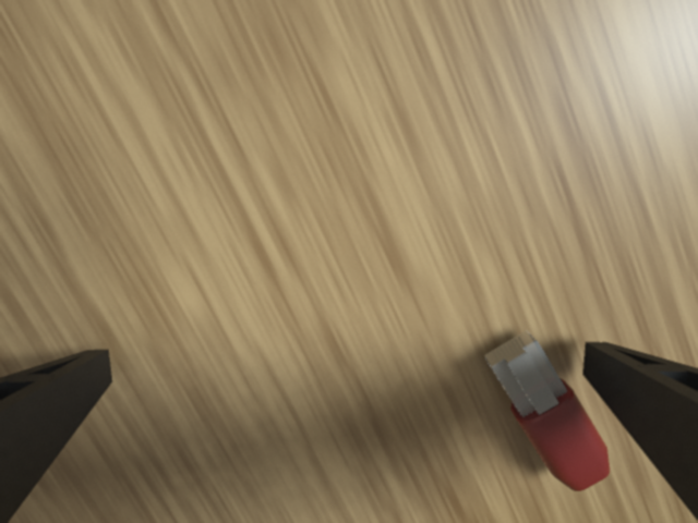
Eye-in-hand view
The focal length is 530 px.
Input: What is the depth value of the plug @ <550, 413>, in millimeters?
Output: About 118 mm from the camera.
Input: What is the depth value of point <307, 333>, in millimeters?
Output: About 126 mm from the camera.
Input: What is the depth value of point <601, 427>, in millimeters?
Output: About 133 mm from the camera.
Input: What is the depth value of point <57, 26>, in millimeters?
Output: About 110 mm from the camera.
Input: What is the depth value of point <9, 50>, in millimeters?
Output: About 110 mm from the camera.
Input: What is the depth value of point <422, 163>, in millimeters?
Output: About 118 mm from the camera.
